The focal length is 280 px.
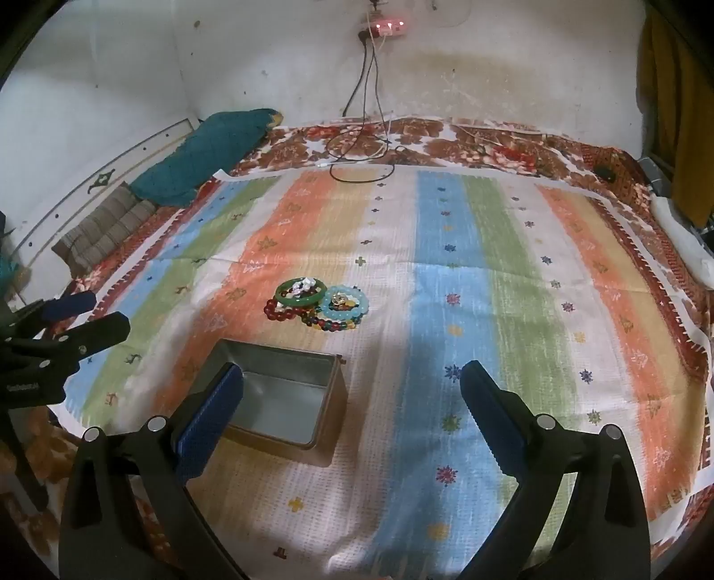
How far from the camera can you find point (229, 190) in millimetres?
741

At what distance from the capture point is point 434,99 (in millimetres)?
809

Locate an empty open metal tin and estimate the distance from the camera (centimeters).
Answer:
[286, 402], 27.7 centimeters

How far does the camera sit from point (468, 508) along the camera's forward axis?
179 millimetres

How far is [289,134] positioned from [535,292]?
3.380 ft

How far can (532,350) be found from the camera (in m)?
0.29

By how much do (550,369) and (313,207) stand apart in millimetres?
539

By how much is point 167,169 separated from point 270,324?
828 millimetres

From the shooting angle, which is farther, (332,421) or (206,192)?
(206,192)

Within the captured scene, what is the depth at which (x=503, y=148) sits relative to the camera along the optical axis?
0.72 metres

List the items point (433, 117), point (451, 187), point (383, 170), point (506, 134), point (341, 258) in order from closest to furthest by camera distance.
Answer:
point (341, 258), point (451, 187), point (383, 170), point (506, 134), point (433, 117)

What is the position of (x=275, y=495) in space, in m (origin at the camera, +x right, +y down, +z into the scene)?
(-0.078, 0.195, 0.202)

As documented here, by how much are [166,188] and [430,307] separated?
0.93m

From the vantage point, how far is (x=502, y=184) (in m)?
0.61

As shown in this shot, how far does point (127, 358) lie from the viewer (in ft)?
1.07

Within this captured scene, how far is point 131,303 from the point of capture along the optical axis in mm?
429

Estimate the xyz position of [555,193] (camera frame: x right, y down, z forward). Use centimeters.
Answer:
(54.7, -27.2, 57.2)

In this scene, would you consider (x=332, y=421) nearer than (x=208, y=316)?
Yes
